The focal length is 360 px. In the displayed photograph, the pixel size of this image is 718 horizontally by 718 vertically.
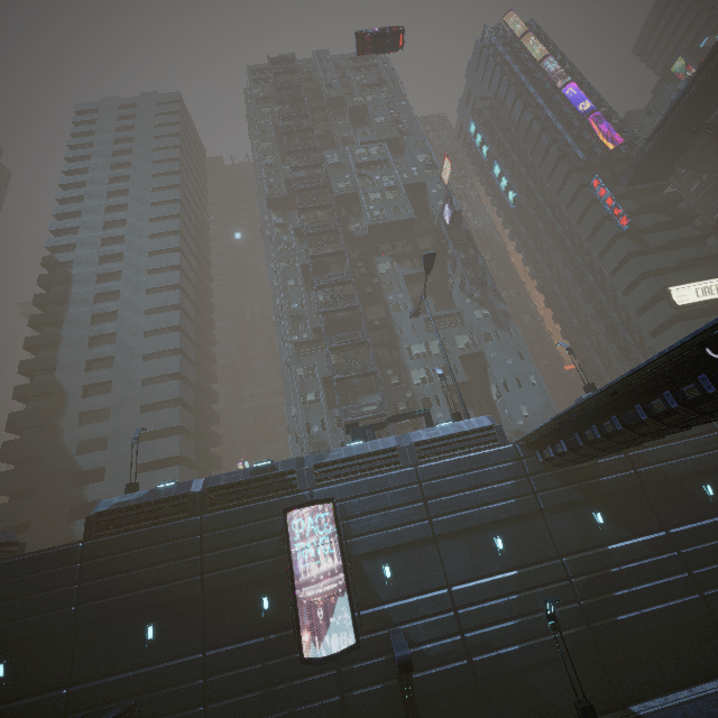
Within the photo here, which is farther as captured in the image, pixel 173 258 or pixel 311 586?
pixel 173 258

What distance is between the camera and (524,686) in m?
16.3

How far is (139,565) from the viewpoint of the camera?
59.7ft

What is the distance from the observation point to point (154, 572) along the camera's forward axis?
18.1 m

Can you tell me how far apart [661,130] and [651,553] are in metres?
45.8

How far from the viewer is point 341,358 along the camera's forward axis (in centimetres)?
3759

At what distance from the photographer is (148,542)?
1866cm

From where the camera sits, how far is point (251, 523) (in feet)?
62.7

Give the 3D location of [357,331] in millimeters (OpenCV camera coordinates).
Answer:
(-177, -2890, 37750)

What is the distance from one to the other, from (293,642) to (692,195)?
246ft

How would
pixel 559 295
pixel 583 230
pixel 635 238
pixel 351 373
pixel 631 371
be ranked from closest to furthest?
1. pixel 631 371
2. pixel 351 373
3. pixel 635 238
4. pixel 583 230
5. pixel 559 295

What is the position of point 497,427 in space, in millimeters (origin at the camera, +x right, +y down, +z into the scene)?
(8334, 4150, 21594)

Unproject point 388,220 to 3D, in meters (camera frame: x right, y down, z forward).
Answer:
(3.65, -16.99, 44.03)

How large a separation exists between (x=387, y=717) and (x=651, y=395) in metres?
17.4

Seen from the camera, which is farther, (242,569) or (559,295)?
(559,295)

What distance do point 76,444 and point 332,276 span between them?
3103 centimetres

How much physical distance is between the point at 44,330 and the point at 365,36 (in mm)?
45355

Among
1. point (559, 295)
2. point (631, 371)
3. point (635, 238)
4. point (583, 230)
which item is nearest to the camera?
point (631, 371)

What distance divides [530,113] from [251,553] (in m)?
66.7

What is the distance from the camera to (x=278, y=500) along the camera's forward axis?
19.5 meters

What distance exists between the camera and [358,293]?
4097 centimetres

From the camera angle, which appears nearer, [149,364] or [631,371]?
[631,371]

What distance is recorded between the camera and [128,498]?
20281 millimetres
